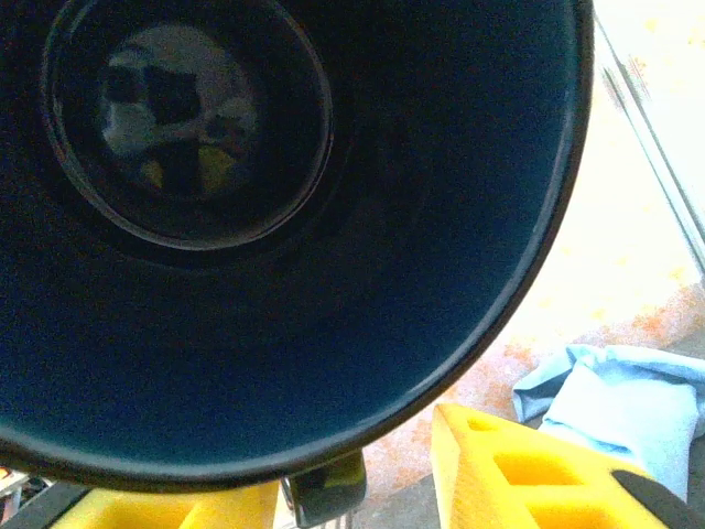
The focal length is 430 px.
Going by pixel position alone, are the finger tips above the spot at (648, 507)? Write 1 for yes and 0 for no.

1

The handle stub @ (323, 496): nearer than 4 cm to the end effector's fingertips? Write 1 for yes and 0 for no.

1

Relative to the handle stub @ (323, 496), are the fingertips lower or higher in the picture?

higher

